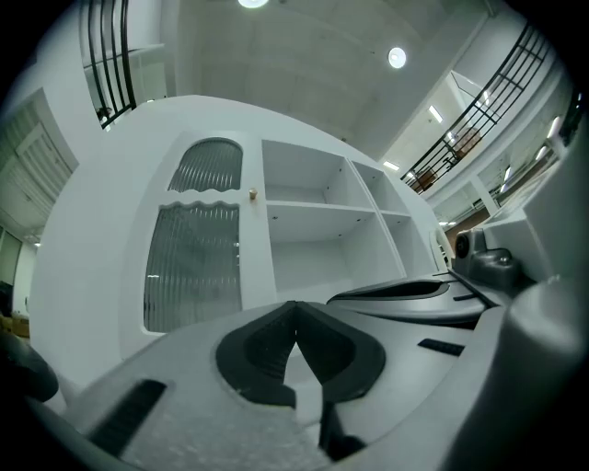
Input: In this picture, how far from the camera is the surface at (x=166, y=223)?
Output: 222mm.
Input: As seen in the photo, which lies farther from the camera: the surface at (x=197, y=245) or the surface at (x=348, y=140)?
Output: The surface at (x=348, y=140).
Input: Tell which is farther away: the surface at (x=301, y=179) or the surface at (x=213, y=280).
Output: The surface at (x=301, y=179).
